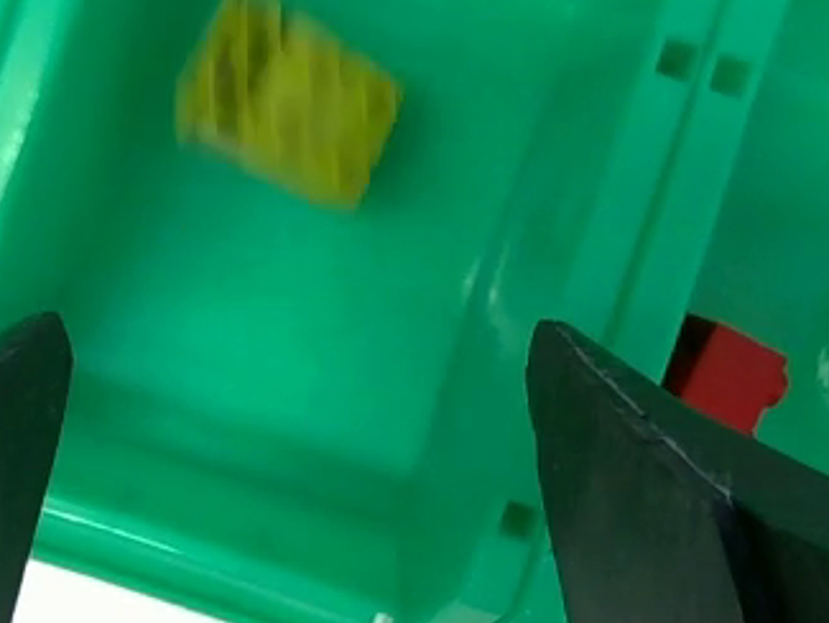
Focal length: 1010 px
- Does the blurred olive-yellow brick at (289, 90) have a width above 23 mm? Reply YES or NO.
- YES
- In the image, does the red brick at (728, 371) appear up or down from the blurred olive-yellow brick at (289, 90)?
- down
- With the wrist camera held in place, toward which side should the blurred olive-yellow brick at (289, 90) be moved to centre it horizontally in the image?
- right
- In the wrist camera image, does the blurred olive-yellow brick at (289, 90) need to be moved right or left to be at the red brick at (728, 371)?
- right
